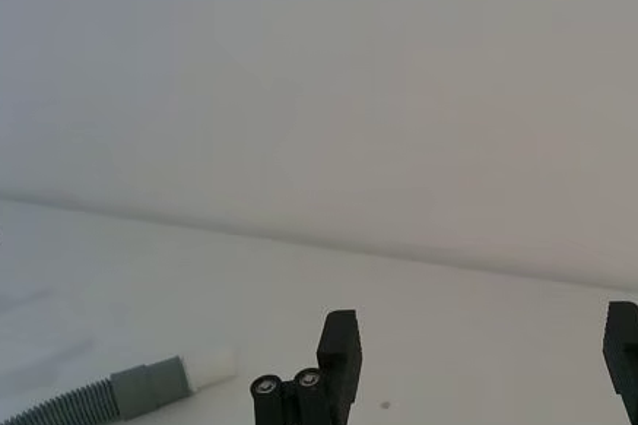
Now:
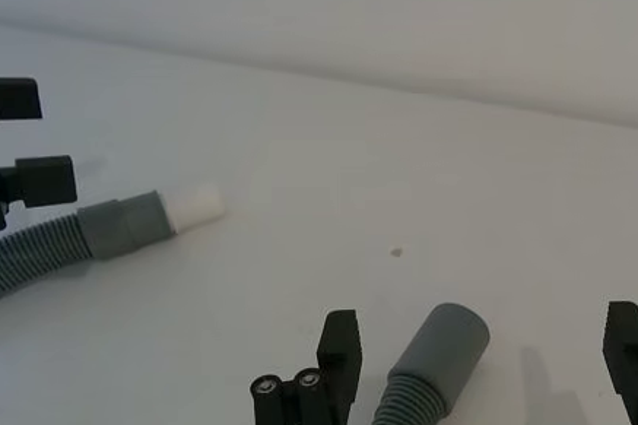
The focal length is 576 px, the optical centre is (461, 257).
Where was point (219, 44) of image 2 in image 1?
[231, 218]
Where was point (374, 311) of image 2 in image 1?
out of view
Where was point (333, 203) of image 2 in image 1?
hidden
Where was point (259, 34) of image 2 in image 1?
[267, 210]
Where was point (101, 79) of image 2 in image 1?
[127, 252]
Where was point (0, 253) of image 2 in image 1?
[42, 416]
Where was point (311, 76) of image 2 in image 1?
[311, 245]
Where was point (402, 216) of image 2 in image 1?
[392, 371]
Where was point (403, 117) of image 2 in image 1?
[392, 281]
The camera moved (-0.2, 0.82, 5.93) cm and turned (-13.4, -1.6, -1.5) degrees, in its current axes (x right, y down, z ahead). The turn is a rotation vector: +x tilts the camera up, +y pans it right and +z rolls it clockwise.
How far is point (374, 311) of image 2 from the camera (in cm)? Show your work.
Same point in image 1: out of view, so can't triangulate
Depth by eye ≈ 30.2 cm
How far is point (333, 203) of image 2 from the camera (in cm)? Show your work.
Same point in image 1: hidden, so can't triangulate
Depth by eye ≈ 35.8 cm
